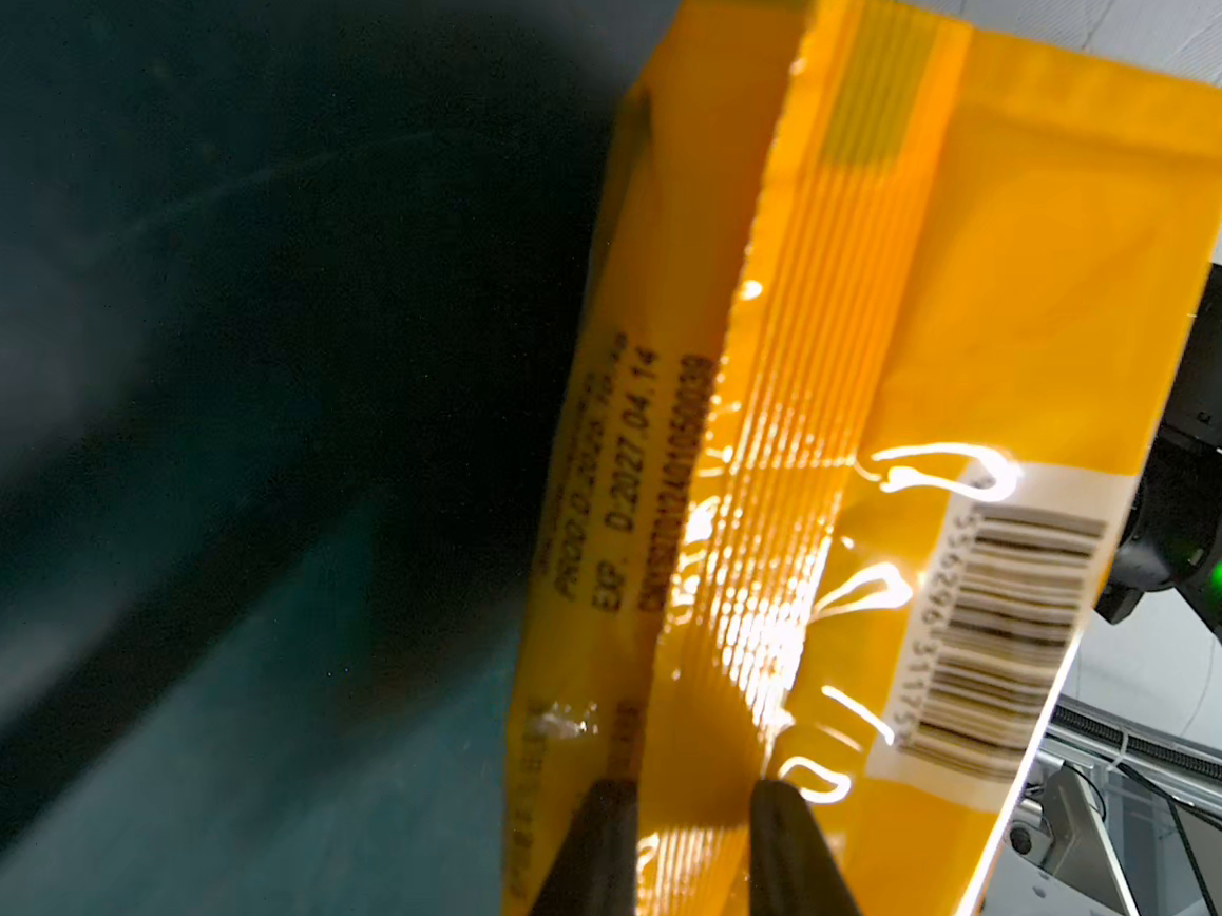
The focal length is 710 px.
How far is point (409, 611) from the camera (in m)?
0.117
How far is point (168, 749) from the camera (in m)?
0.079
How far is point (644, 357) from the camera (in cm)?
7.8
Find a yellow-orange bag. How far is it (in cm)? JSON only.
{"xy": [916, 211], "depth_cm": 7.7}
